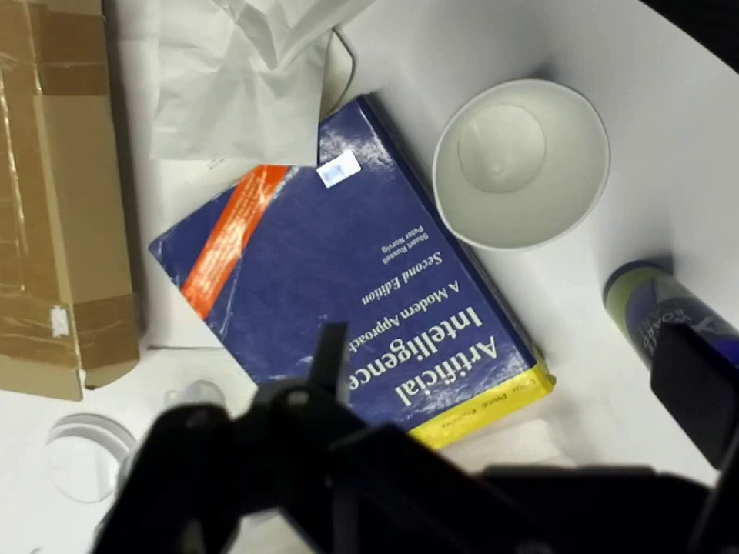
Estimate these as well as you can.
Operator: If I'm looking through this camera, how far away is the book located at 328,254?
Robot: 38.4 cm.
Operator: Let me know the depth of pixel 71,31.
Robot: 35.5 cm.
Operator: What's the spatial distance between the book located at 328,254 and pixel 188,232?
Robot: 9.6 cm.
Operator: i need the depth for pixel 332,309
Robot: 39.6 cm.
